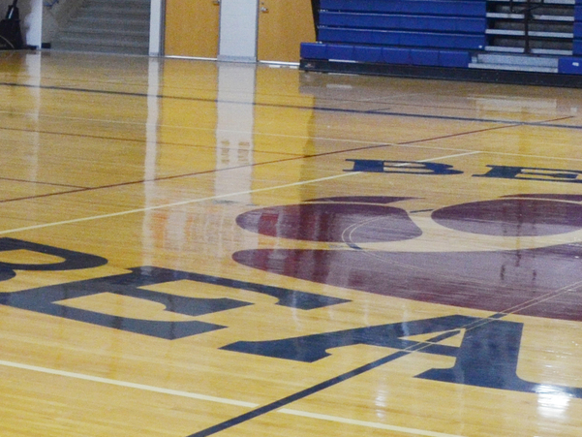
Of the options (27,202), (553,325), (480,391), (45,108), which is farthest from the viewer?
(45,108)

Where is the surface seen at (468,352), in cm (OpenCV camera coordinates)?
(54, 41, 462)

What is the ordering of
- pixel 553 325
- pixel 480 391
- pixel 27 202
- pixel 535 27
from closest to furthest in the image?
1. pixel 480 391
2. pixel 553 325
3. pixel 27 202
4. pixel 535 27

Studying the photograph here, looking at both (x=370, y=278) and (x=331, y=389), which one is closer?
(x=331, y=389)

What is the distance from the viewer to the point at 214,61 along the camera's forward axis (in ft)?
69.7

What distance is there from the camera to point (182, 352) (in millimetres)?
4624

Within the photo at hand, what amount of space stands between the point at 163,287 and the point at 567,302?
4.76ft

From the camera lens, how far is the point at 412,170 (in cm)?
924

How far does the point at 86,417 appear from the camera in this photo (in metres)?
3.92

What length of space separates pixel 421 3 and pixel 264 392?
15143 mm

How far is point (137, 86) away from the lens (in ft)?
51.4

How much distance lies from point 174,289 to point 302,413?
1.68 m

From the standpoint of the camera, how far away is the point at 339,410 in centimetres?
398

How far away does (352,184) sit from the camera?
27.9 feet

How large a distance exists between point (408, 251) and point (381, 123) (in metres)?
6.01

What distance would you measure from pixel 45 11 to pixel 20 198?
15316 mm

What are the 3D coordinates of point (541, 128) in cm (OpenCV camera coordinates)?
(203, -73, 1224)

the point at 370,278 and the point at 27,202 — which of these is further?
the point at 27,202

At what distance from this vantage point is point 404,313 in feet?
17.1

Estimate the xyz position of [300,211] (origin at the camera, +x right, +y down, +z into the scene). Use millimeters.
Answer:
(51, -33, 7443)

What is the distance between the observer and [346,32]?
64.0 feet

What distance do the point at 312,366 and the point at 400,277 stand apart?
1467mm

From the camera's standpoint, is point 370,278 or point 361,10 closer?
point 370,278
